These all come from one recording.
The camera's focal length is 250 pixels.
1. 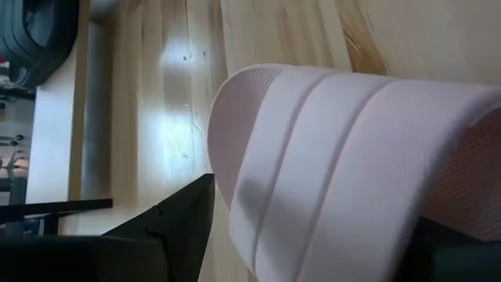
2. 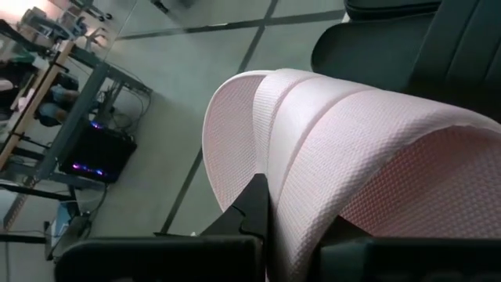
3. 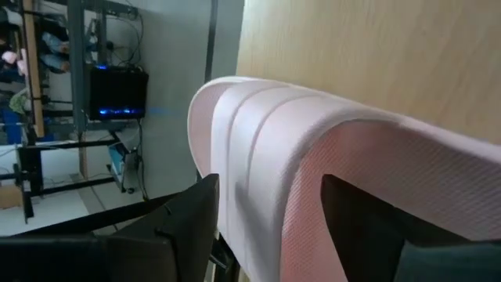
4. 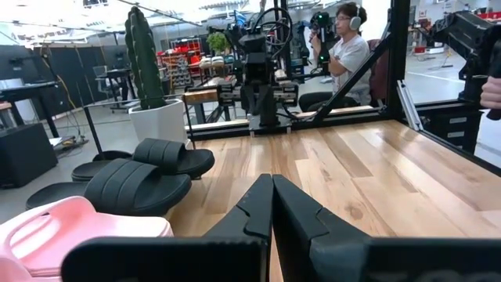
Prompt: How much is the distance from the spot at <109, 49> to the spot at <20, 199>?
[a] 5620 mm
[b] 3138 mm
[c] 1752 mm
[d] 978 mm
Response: [b] 3138 mm

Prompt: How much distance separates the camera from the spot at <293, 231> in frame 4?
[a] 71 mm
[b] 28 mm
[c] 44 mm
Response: [a] 71 mm

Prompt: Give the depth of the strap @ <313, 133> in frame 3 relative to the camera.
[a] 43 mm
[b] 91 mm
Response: [b] 91 mm

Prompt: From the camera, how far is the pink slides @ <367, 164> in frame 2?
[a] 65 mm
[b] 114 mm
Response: [a] 65 mm

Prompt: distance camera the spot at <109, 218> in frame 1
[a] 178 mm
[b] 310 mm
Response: [b] 310 mm

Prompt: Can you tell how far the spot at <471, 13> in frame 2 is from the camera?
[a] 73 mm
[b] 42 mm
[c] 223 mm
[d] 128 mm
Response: [c] 223 mm

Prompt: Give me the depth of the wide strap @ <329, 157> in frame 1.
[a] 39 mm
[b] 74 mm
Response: [b] 74 mm

